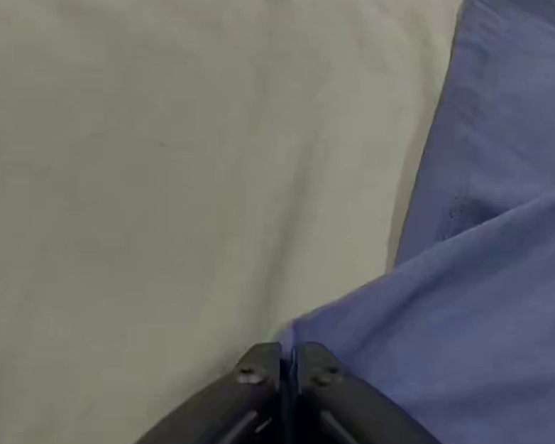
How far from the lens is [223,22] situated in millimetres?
200

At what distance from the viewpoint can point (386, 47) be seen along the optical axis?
0.20 meters

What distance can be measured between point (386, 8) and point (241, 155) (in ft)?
0.48

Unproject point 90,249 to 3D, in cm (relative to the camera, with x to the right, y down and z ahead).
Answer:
(-6.8, 1.1, 13.7)

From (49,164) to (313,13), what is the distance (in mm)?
163

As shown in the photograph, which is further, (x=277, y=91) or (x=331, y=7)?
(x=331, y=7)

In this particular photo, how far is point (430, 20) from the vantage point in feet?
0.72

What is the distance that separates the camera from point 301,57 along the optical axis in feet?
0.62

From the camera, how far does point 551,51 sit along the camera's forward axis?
7.79 inches

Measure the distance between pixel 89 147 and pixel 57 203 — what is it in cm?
2.8

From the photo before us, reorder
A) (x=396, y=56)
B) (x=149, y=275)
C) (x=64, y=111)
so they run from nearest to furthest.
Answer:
(x=149, y=275) → (x=64, y=111) → (x=396, y=56)

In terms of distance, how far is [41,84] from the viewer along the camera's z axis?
0.562 ft

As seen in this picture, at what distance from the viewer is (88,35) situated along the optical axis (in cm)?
19.0

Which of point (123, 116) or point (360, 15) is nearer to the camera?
point (123, 116)

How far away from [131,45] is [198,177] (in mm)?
92

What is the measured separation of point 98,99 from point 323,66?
0.361ft

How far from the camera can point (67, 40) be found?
0.614 feet

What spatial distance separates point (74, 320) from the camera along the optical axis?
0.13 meters

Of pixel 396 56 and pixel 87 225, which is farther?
pixel 396 56

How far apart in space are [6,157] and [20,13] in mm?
122

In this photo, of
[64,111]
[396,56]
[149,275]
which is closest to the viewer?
[149,275]

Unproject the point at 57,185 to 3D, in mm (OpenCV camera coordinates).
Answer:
(-89, -13, 147)

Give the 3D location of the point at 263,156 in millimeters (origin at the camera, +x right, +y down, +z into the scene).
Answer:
(-6, -26, 161)
